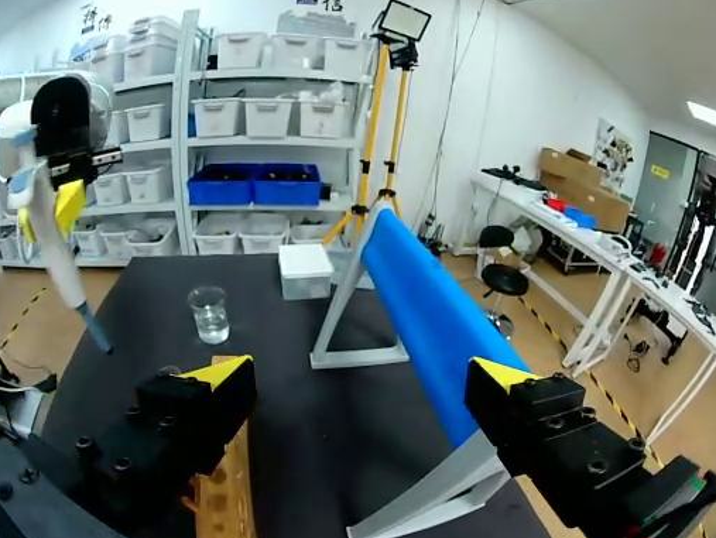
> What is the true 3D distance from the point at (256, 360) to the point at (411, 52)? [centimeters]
roughly 187.7cm
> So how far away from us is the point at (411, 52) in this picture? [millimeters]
roughly 1479mm
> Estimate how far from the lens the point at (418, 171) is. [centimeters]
roughly 248.8cm
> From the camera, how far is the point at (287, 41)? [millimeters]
roughly 1327mm
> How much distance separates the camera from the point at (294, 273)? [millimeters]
roughly 584mm
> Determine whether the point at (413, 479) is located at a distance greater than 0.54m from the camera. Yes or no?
no
